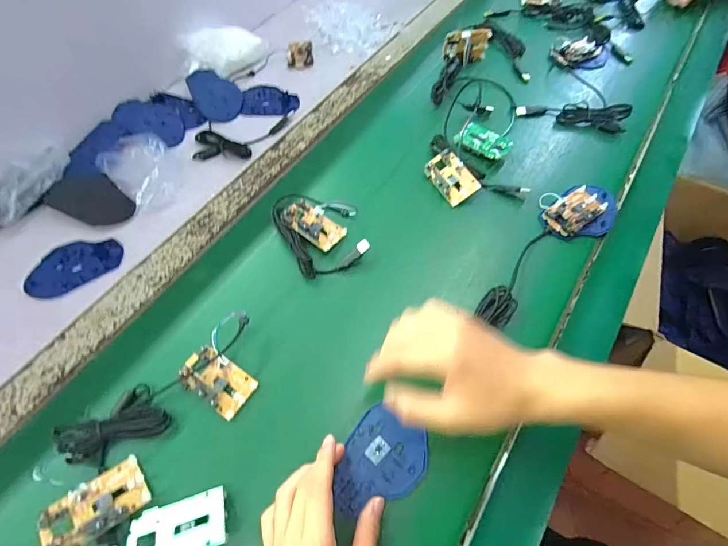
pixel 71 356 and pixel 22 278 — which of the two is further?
pixel 22 278

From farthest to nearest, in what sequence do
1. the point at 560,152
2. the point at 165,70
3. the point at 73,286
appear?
1. the point at 165,70
2. the point at 560,152
3. the point at 73,286

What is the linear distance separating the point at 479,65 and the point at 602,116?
0.729 feet

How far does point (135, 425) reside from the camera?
0.363 m

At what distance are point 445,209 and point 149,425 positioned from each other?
422mm

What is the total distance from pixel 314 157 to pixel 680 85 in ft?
2.088

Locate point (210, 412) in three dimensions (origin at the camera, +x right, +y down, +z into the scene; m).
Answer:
(-0.153, 0.139, 0.368)

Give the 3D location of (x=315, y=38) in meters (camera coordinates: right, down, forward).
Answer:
(-0.091, -0.442, 0.691)

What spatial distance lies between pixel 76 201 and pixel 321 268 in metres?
0.351

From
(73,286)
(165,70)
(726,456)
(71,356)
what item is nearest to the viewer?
(726,456)

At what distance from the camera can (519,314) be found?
0.416 m

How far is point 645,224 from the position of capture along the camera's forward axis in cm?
47.5

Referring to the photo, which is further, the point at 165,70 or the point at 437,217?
the point at 165,70

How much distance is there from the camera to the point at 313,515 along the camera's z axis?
0.928 feet

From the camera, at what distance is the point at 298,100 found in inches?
23.82

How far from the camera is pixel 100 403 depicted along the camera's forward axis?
14.37 inches

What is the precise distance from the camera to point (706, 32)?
2.344 ft

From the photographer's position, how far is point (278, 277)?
0.443 metres

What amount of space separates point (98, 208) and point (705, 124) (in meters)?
1.138

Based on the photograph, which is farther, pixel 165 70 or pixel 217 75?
pixel 165 70

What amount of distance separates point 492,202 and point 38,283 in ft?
1.902

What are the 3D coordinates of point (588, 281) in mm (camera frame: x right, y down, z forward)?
(270, 10, 443)

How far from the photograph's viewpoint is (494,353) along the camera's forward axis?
286 mm
